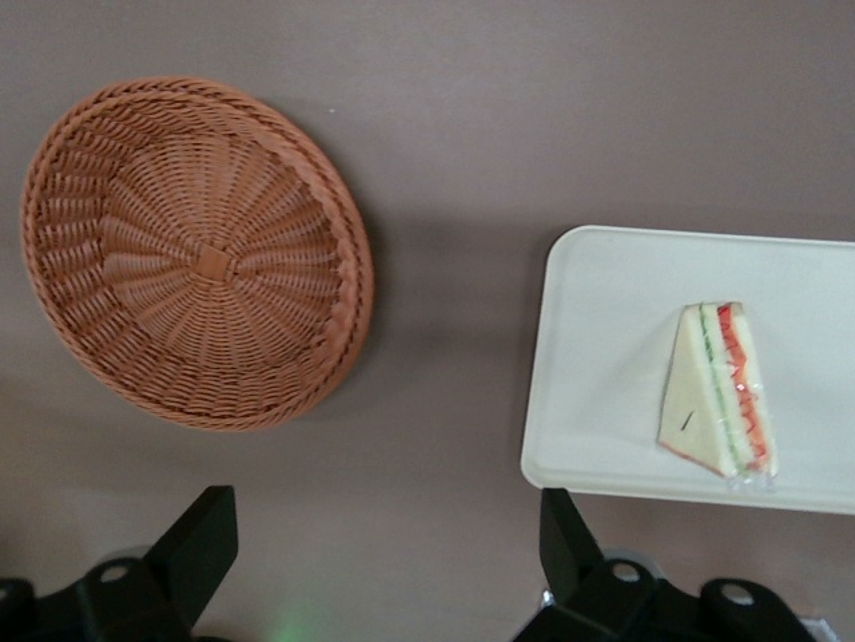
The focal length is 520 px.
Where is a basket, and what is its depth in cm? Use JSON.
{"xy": [194, 256], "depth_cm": 45.6}
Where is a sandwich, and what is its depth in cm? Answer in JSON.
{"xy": [722, 391], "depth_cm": 41.3}
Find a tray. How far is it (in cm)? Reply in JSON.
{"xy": [601, 403], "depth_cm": 49.2}
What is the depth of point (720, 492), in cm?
51.7
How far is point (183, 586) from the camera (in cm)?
11.6
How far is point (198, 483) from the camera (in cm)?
56.4
